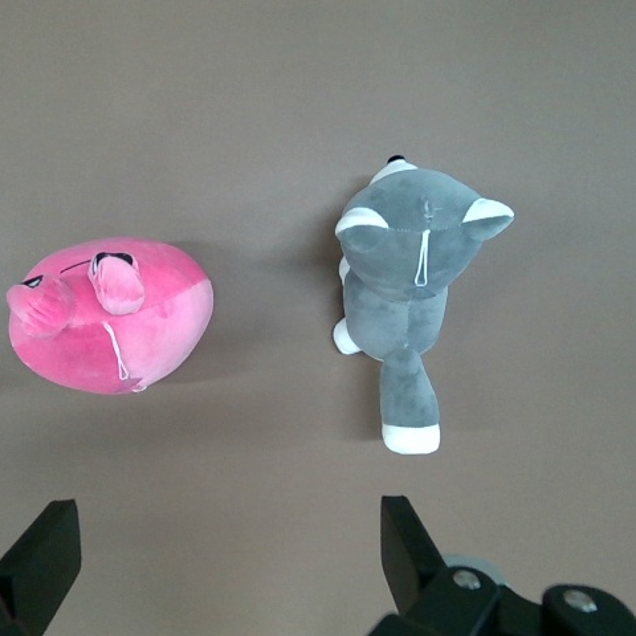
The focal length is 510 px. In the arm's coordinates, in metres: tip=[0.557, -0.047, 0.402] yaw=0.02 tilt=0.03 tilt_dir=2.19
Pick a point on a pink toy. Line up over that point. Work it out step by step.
Pink toy: at (109, 312)
Spot straight below the gripper: (258, 341)
Error right in the picture: about -0.107 m
Error up in the picture: about 0.047 m
Picture right, in the arm's axes = (cos(yaw), sin(yaw)) = (cos(0.02), sin(0.02)) = (1.000, 0.020)
Picture up, in the arm's axes = (-sin(yaw), cos(yaw)) = (-0.020, 1.000)
Move = error right * picture right + error up * picture up = -0.107 * (1.000, 0.020) + 0.047 * (-0.020, 1.000) = (-0.108, 0.045) m
Goal = tip + move = (0.557, -0.047) + (-0.108, 0.045) = (0.449, -0.002) m
Distance to move = sqrt((-0.108)^2 + 0.045^2) = 0.117 m
Lined up before moving (within 0.02 m)? 0.117 >= 0.02, so no
